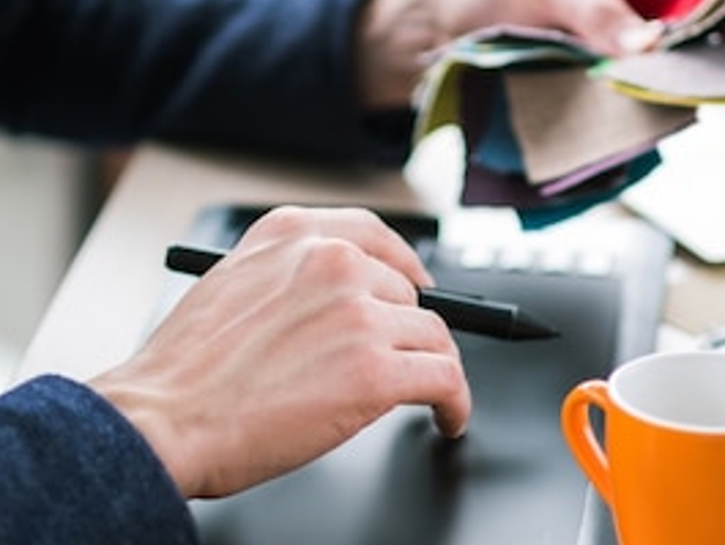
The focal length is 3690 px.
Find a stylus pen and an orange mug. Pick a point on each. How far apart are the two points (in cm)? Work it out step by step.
Stylus pen: pixel (430, 299), depth ~ 151.0 cm
Orange mug: pixel (699, 480), depth ~ 132.2 cm
Difference in the image plane ~ 10.9 cm
Depth difference = 151.0 - 132.2 = 18.8 cm
Distance = sqrt(difference in the image plane**2 + depth difference**2) = sqrt(10.9**2 + 18.8**2) = 21.7 cm
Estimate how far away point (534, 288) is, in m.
1.61
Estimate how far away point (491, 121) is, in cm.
167.4
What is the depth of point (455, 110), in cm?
169.6
